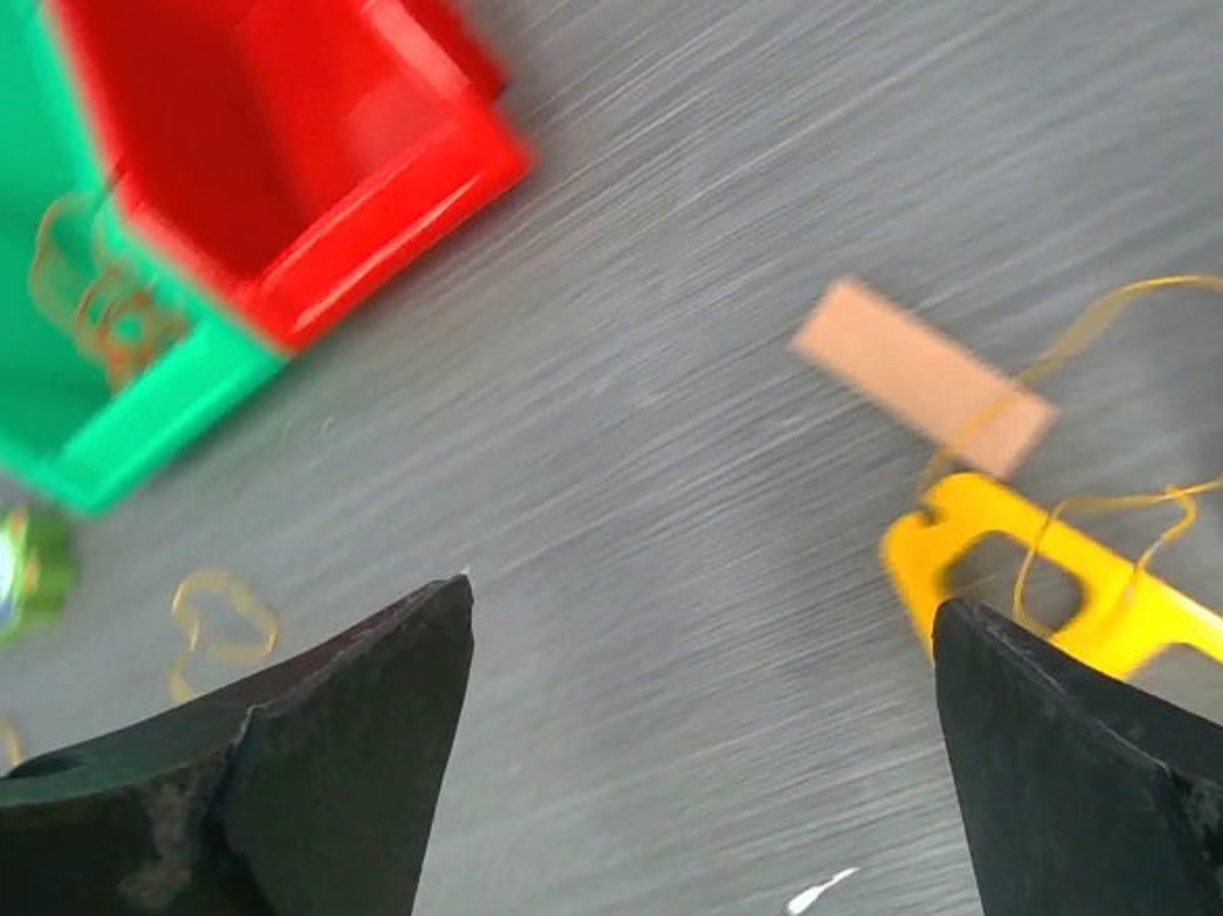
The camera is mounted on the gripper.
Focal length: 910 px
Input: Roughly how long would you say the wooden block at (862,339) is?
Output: 7.5 cm.
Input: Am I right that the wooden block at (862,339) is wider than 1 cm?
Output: Yes.
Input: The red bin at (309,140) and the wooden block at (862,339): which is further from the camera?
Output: The red bin.
